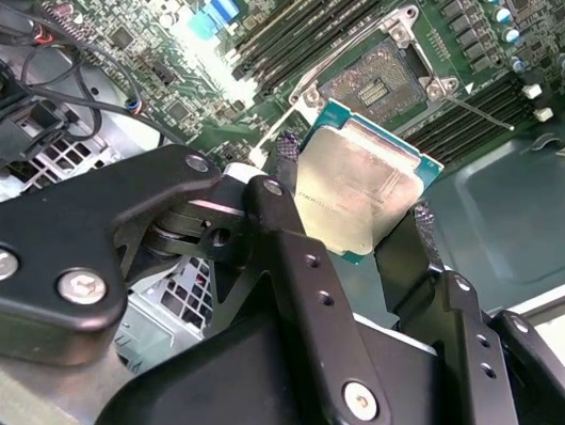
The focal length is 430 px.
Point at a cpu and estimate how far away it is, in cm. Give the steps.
Location: (358, 179)
Endpoints: (298, 154), (401, 217)
Span in the image = √((401 − 298)² + (217 − 154)²) = 121 px
Actual span ≈ 4.2 cm
Distance from the camera = focal length × actual span ÷ span in the image = 430 × 4.2 ÷ 121 = 14.9 cm
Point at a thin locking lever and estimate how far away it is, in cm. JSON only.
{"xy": [477, 110], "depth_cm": 30.1}
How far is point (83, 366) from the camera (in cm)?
6.4
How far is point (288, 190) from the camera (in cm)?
11.8
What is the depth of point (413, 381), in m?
0.083
